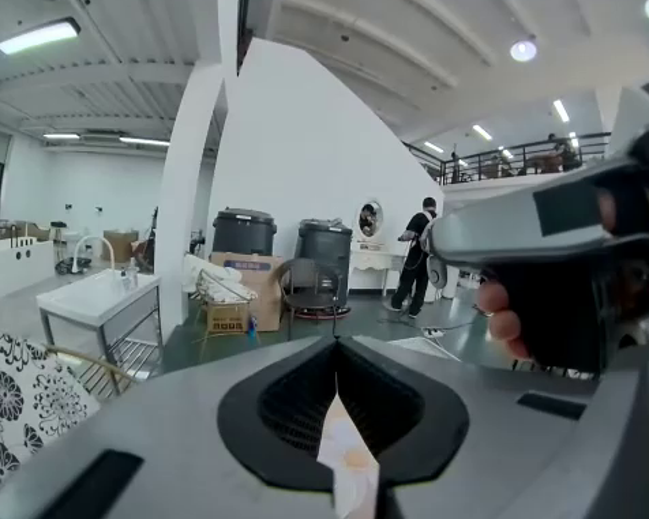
**In terms of distance from the camera, does the surface at (169, 267) exceed the surface at (338, 299)?**
No.

**Depth to the surface at (217, 64), please. (Unit: metres) No need to be exact.**
1.2 m.

**How far is the surface at (338, 299) located from the surface at (187, 279) in metres? No need to be exact.**
1.5 m.

**How far does the surface at (187, 279) lie from the point of view of this shot in metres? No need to be exact.**
1.0 m.

**From the camera's point of view, is the surface at (247, 239) or the surface at (462, 140) farther away?**
The surface at (462, 140).

